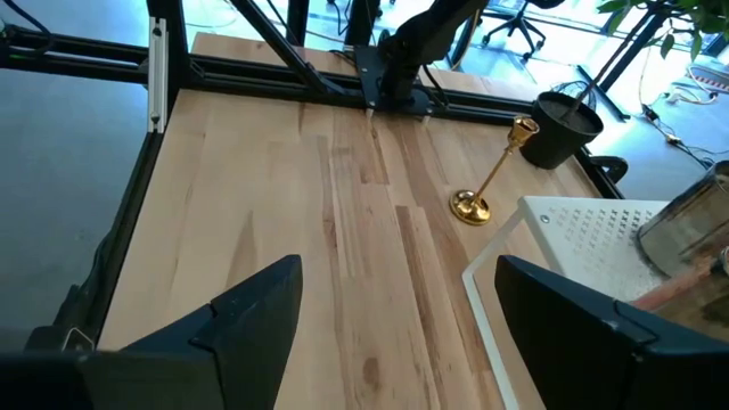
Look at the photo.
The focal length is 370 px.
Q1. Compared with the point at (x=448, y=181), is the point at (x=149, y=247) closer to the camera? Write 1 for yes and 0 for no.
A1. 1

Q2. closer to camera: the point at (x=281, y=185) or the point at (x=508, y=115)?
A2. the point at (x=281, y=185)

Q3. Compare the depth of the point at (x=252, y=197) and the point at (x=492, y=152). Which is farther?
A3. the point at (x=492, y=152)

